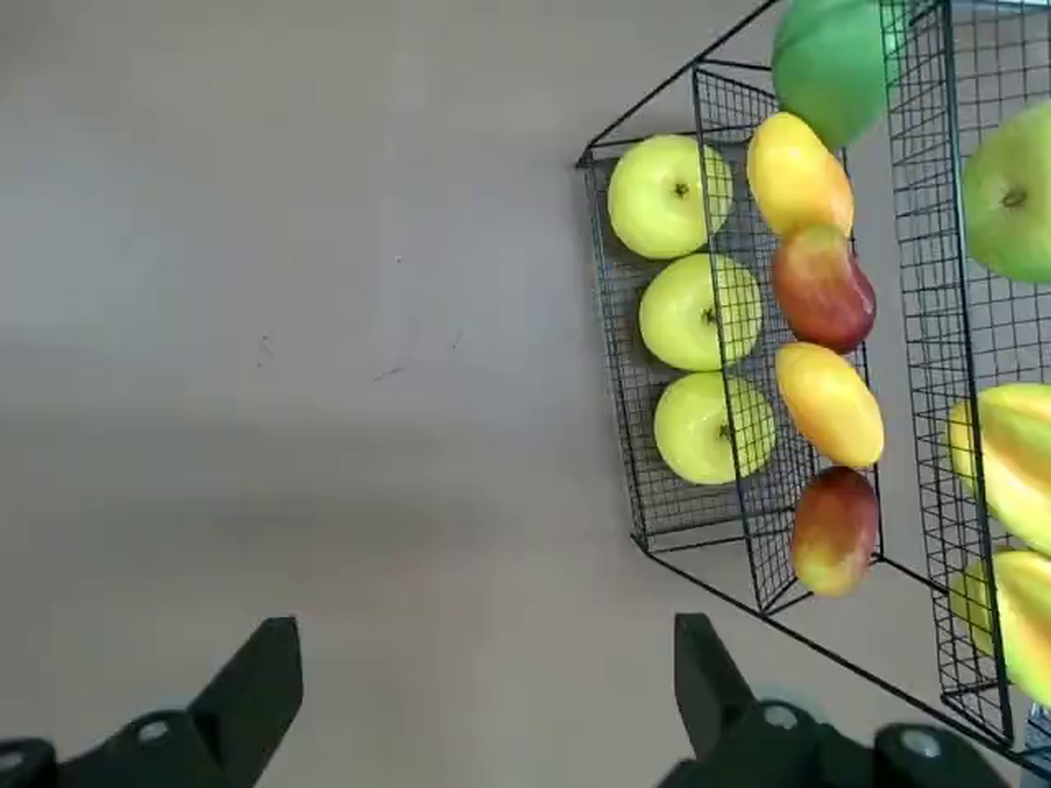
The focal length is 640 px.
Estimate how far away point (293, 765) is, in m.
0.673
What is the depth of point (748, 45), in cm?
65.1
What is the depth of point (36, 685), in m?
0.646
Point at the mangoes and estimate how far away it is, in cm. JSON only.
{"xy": [830, 403], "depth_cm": 46.4}
